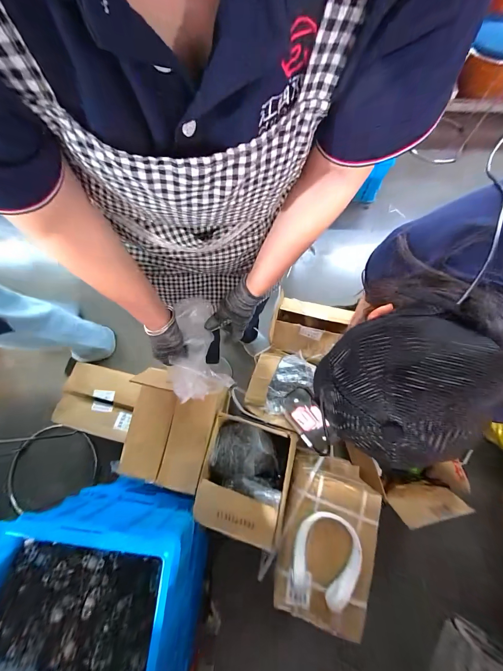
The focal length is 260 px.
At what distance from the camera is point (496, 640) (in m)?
0.82

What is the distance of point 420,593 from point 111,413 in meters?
1.28

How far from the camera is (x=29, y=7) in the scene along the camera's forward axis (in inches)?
4.87

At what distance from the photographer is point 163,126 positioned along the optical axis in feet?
0.60

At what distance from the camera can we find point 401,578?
3.176 feet

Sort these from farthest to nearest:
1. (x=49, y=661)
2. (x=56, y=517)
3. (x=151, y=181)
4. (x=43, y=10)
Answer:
(x=56, y=517) > (x=49, y=661) > (x=151, y=181) > (x=43, y=10)

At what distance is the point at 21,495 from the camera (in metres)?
0.99

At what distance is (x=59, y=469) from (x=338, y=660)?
1.21 m

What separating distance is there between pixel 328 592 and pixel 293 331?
0.75 meters

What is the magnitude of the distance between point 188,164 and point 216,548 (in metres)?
1.23

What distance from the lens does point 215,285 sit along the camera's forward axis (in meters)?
0.57

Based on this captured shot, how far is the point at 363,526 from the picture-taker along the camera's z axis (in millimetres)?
717

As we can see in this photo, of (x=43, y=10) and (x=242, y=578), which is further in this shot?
(x=242, y=578)

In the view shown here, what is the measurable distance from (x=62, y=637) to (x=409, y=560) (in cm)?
110.6

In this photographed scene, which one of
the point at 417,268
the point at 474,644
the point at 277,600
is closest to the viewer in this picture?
the point at 417,268

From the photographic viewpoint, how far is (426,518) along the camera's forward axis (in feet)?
2.45

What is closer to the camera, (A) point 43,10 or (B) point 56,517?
(A) point 43,10

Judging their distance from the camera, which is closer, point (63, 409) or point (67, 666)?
point (67, 666)

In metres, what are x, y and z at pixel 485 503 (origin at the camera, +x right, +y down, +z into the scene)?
(0.903, 0.649, 1.014)

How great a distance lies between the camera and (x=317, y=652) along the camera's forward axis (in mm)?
877

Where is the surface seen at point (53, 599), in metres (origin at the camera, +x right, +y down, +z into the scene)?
(-0.385, 0.513, 0.510)

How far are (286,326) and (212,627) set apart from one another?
1.04m

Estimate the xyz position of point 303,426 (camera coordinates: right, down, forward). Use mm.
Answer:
(86, 149, 432)
